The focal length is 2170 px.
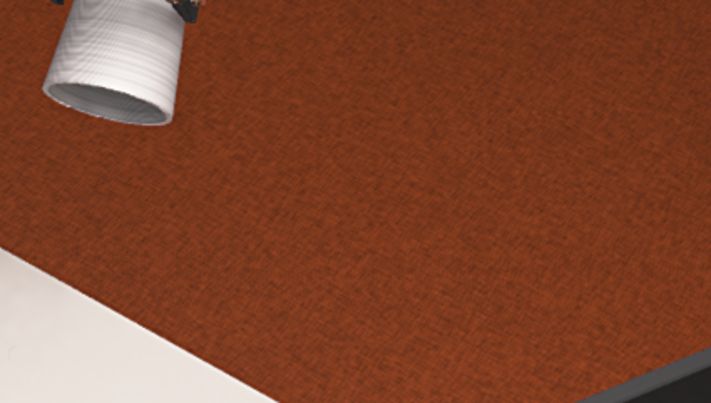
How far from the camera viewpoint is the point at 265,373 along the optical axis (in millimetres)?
2343

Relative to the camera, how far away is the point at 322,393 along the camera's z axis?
2332mm

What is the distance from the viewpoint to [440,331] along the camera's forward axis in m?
2.415

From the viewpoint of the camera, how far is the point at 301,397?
232.5cm

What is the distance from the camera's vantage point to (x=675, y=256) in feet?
8.341
